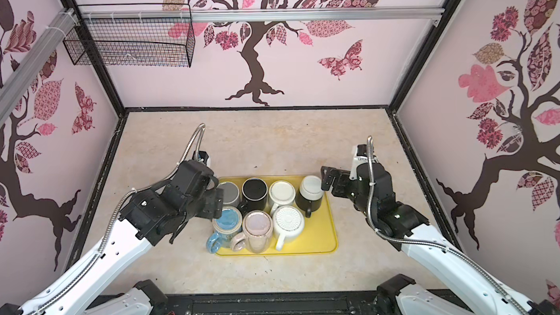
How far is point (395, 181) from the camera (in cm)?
103.2
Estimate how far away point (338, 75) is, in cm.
118.5
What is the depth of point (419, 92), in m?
1.15
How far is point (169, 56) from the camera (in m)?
0.87
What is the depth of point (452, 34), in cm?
95.4
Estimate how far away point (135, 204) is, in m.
0.48
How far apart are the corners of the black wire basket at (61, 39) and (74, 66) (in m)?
0.08
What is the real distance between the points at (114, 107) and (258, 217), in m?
0.79
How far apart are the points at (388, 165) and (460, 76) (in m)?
0.37
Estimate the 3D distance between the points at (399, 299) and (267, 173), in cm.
52.1
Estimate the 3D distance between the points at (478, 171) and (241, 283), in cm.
75.6
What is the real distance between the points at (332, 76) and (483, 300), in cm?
89.5
